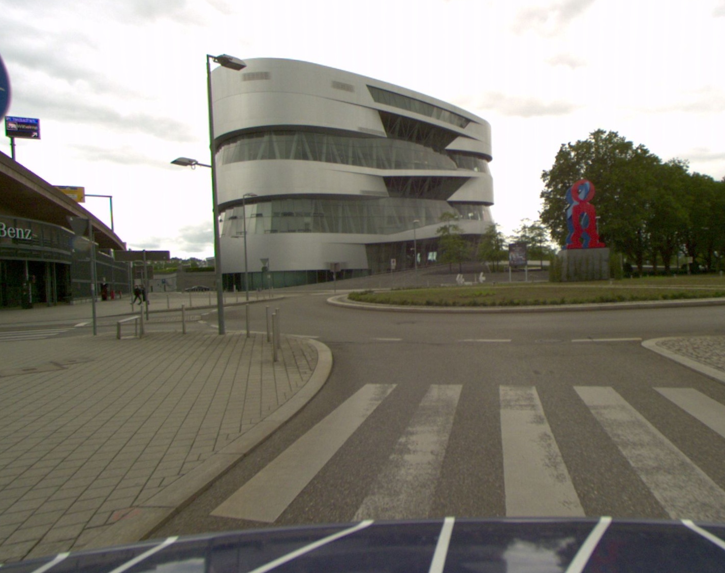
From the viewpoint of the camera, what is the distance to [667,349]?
318 inches

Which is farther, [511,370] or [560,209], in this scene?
[560,209]

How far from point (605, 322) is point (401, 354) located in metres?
6.56

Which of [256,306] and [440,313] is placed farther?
[256,306]

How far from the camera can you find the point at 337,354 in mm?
11356

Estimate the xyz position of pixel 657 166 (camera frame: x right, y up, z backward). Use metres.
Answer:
(49.18, 19.95, -68.86)

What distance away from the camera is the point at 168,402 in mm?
7250

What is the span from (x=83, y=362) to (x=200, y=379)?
423cm

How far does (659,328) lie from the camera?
34.8 feet

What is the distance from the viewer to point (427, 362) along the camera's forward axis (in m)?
9.32

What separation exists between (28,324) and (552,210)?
61.9 metres

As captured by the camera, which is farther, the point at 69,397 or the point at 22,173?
the point at 22,173

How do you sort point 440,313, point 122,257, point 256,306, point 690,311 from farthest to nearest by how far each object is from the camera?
point 256,306 > point 122,257 > point 440,313 > point 690,311

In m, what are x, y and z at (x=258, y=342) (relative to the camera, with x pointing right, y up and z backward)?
(-2.60, -1.51, -13.22)

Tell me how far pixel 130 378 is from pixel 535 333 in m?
8.92

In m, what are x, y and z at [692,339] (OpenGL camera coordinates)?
(7.38, -1.18, -9.11)

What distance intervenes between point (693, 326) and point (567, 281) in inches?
763

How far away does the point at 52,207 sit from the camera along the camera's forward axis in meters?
56.1

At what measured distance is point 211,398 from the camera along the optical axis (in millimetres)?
7354

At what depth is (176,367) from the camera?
10048 millimetres

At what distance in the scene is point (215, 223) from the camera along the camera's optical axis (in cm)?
1452

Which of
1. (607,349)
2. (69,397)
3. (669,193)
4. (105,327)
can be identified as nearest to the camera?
(69,397)

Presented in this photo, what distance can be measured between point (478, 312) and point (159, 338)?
1090 cm
